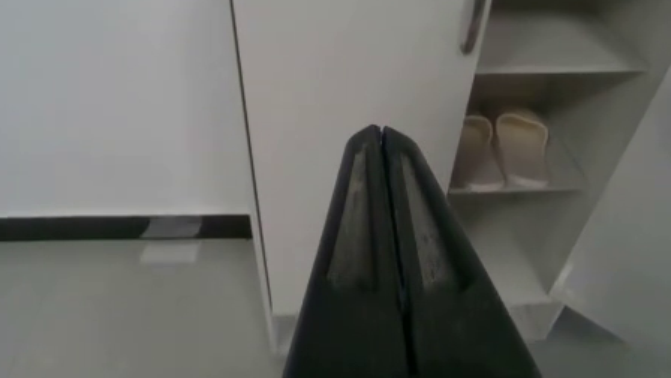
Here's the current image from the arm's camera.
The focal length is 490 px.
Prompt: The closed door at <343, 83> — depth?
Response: 22.2 inches

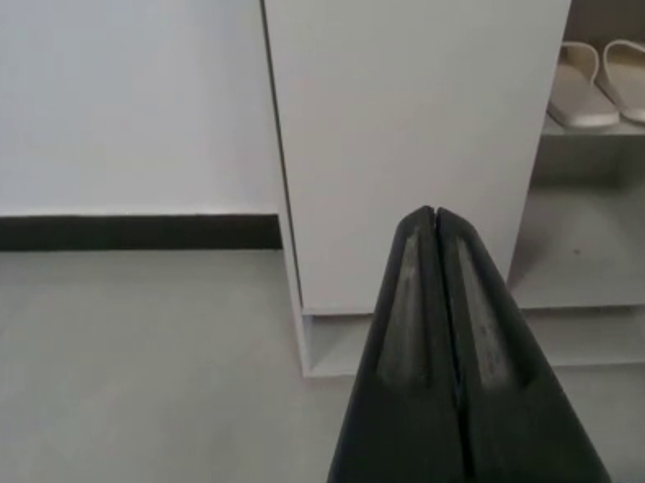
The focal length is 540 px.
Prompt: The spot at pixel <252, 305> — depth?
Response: 36.0 inches

